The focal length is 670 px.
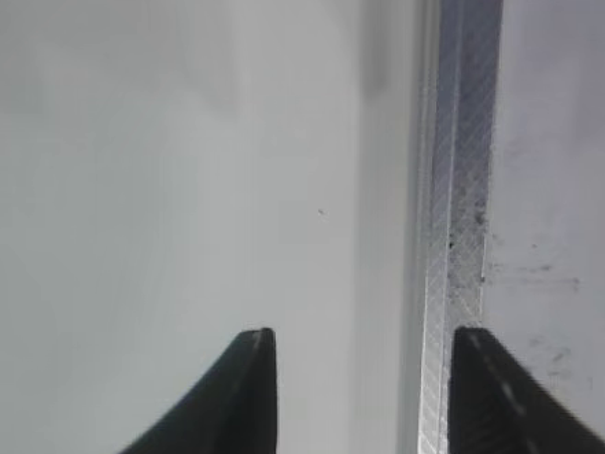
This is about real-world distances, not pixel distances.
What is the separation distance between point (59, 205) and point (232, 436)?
120 millimetres

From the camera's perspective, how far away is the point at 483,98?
17.7 centimetres

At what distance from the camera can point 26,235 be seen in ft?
0.61

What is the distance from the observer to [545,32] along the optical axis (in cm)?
17.4

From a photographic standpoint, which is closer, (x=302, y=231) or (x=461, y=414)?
(x=461, y=414)

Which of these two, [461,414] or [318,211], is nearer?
[461,414]

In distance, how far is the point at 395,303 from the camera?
0.20 meters

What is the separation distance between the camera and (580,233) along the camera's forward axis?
187 millimetres

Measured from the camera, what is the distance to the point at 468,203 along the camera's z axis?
0.600 feet

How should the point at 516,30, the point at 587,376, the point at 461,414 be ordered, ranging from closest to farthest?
the point at 461,414 < the point at 516,30 < the point at 587,376

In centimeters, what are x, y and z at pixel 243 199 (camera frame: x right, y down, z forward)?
(-1.6, -0.8, 18.8)

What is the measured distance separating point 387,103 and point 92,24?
3.13 inches

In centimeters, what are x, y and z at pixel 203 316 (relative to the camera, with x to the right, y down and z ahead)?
(-2.8, 2.5, 19.4)

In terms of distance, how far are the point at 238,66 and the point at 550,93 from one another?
85 mm

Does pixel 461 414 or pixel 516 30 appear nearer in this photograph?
pixel 461 414

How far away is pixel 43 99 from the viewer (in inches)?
7.09

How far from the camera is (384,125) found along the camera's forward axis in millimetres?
185

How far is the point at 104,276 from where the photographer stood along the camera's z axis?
0.19 metres

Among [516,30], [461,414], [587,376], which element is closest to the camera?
[461,414]

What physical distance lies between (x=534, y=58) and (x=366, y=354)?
0.10 metres

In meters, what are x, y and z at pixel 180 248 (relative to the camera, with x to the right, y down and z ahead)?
(-0.034, 0.006, 0.190)

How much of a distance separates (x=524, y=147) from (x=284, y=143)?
66 millimetres

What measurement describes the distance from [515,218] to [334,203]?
51mm
